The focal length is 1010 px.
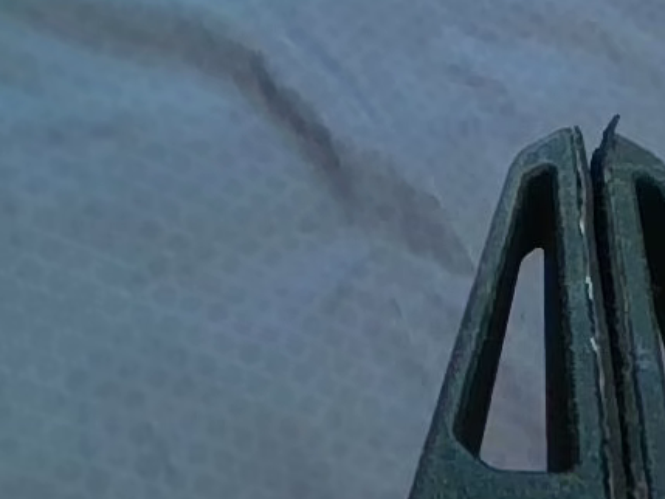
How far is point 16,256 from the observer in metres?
0.279

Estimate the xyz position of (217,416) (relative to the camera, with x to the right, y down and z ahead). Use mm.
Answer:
(-29, 45, 282)

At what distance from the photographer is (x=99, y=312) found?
11.05 inches

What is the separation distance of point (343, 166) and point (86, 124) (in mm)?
74

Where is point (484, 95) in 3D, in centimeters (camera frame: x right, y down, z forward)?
(5.2, -5.3, 33.7)

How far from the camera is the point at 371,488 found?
294mm

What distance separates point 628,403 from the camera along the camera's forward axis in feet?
0.276

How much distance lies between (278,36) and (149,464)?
0.135 m

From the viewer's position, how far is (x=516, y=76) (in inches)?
13.50

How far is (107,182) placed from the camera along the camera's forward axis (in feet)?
0.957

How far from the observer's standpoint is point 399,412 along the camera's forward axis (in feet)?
0.979

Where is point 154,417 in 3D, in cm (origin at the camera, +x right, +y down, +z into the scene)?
(-4.5, 4.4, 27.8)

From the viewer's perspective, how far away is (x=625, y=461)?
0.080 m

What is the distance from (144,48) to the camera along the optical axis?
0.308 meters

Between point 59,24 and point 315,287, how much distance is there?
106 millimetres
